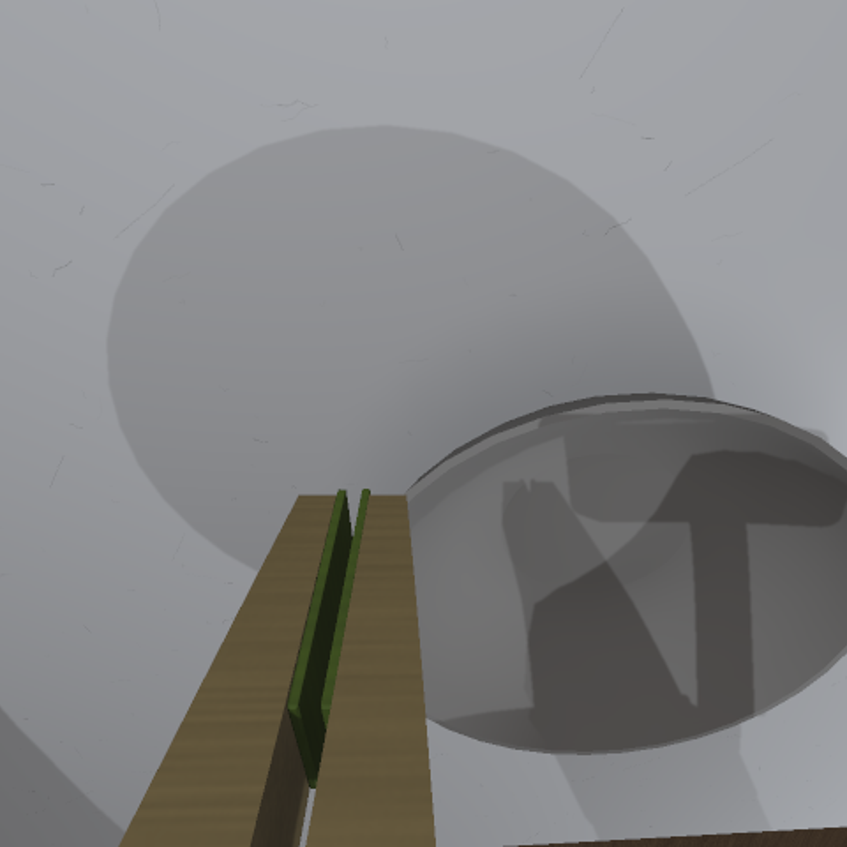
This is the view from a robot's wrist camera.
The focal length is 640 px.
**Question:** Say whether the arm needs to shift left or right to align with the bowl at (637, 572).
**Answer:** right

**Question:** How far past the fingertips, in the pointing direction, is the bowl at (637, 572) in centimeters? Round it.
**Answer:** about 12 centimetres

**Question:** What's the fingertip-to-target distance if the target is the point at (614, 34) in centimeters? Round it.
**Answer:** about 15 centimetres

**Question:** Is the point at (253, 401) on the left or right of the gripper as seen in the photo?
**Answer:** left

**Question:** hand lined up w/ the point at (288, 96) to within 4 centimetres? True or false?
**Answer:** false

